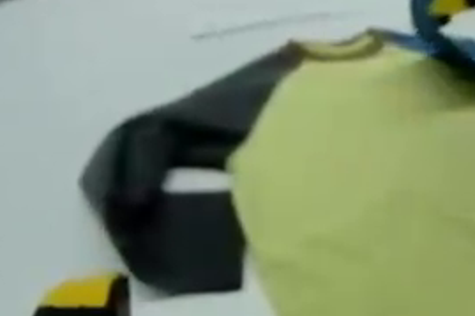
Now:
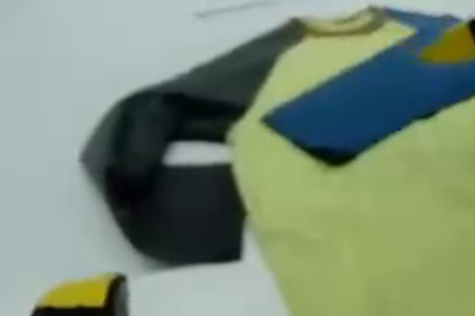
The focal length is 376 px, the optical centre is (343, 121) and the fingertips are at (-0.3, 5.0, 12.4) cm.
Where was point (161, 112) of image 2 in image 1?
[161, 137]
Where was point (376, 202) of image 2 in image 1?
[377, 230]
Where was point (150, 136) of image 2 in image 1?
[150, 162]
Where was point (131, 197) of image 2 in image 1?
[132, 225]
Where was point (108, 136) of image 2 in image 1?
[108, 161]
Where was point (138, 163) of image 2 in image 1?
[138, 189]
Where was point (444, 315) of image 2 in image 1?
out of view
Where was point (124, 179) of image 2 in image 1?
[124, 206]
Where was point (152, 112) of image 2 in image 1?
[152, 137]
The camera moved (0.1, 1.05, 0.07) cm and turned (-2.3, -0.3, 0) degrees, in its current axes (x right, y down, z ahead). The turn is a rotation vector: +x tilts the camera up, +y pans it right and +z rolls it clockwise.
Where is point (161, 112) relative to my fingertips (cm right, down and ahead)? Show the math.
Match in image 1: (161, 137)
Lens distortion: too large to triangulate
Estimated depth: about 30.4 cm
Right of the camera: about -16.0 cm
Down from the camera: about -0.8 cm
Offset = (right, down, depth) - fingertips = (-16.0, -0.8, 30.4) - (-0.3, 5.0, 12.4) = (-15.7, -5.8, 18.0) cm
Between the fingers? no
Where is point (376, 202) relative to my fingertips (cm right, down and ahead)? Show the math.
Match in image 1: (377, 230)
Lens distortion: too large to triangulate
Estimated depth: about 26.3 cm
Right of the camera = (x - centre x) * depth / focal length = (376 - 343) * 26.3 / 376 = 2.3 cm
Down from the camera = (y - centre y) * depth / focal length = (202 - 121) * 26.3 / 376 = 5.7 cm
Offset = (right, down, depth) - fingertips = (2.3, 5.7, 26.3) - (-0.3, 5.0, 12.4) = (2.6, 0.7, 13.9) cm
Between the fingers? no
